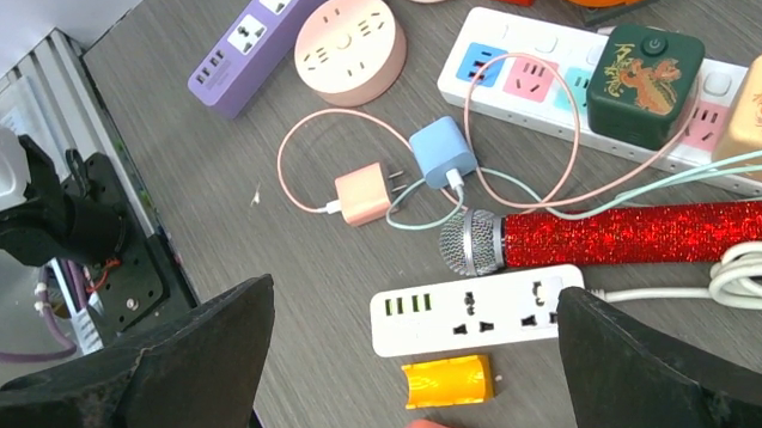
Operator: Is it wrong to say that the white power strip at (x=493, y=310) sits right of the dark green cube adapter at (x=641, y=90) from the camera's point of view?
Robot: yes
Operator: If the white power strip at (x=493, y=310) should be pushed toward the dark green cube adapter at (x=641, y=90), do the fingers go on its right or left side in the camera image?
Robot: left
